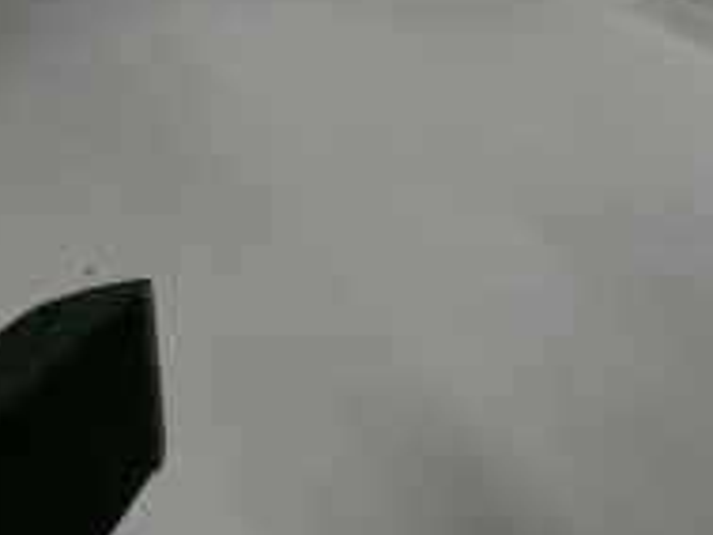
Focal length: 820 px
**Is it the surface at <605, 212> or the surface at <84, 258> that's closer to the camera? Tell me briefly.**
The surface at <605, 212>.

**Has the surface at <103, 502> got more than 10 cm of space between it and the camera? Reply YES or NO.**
NO

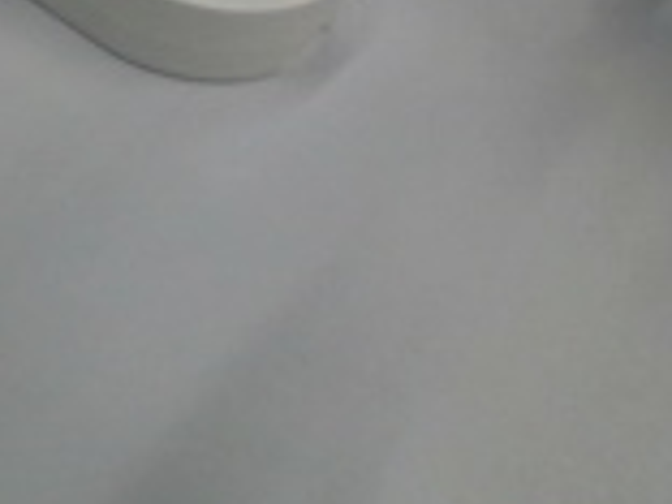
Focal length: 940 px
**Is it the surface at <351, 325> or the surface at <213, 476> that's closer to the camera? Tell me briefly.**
The surface at <213, 476>.

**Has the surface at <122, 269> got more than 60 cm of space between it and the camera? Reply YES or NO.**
NO

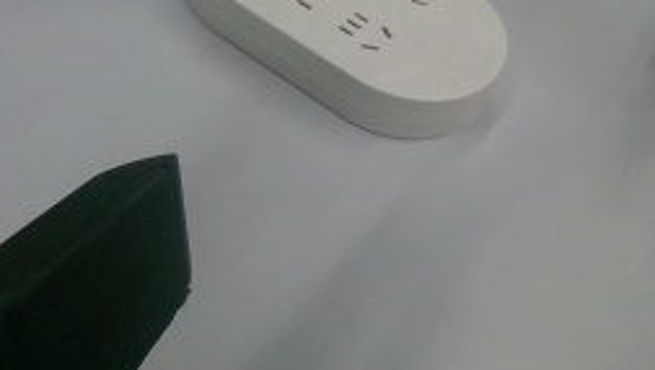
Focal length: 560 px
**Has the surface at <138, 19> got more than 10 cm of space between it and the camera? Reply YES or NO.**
YES

